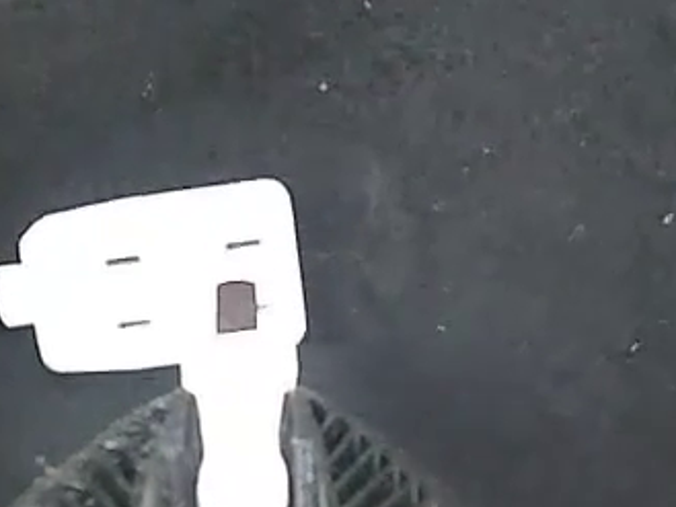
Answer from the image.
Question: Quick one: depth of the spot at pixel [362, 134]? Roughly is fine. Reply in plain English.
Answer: 18 centimetres, roughly.

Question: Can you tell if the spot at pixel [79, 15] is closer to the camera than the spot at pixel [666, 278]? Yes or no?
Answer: yes

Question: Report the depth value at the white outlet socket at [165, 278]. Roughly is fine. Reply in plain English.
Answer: 17 centimetres, roughly.

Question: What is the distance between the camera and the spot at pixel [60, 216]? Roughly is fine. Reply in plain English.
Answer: Around 17 centimetres.

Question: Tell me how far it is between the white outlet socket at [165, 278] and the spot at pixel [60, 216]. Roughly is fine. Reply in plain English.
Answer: About 2 centimetres, straight-line.

